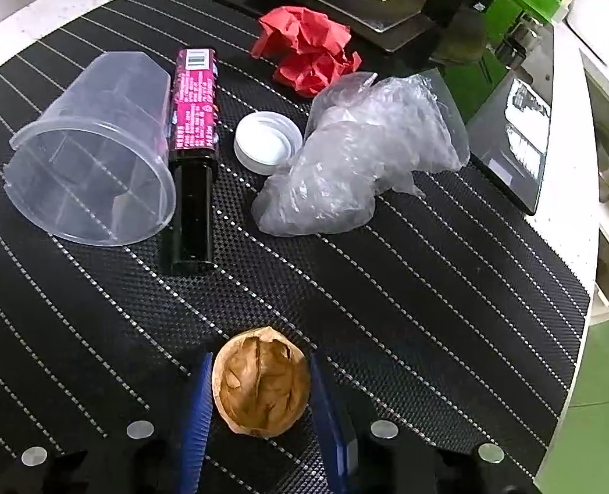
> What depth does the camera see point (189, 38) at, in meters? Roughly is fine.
0.20 meters
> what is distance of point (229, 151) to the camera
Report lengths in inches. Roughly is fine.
7 inches
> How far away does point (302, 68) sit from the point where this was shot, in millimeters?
185 millimeters
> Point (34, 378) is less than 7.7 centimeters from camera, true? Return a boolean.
false
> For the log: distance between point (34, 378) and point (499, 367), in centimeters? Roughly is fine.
22 centimeters
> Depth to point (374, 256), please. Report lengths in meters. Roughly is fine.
0.17 meters
